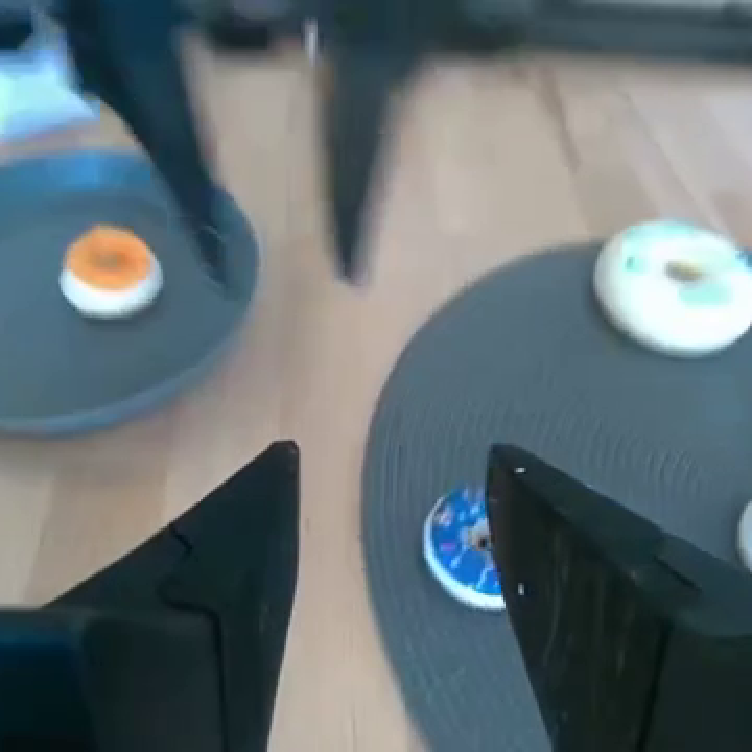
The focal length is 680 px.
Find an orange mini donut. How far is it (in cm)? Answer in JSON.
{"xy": [113, 272], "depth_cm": 33.8}
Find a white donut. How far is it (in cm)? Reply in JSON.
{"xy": [675, 274], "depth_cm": 35.2}
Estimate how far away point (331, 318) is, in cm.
35.8
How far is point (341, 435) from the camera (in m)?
0.31
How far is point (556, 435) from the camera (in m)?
0.32
